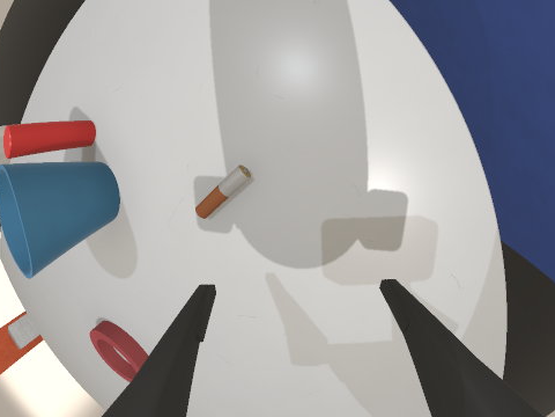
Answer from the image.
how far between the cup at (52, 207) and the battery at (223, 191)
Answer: Around 4.7 in.
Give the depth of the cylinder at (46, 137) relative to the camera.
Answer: Around 4.8 in.
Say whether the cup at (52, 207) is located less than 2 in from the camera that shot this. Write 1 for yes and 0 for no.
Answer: 0
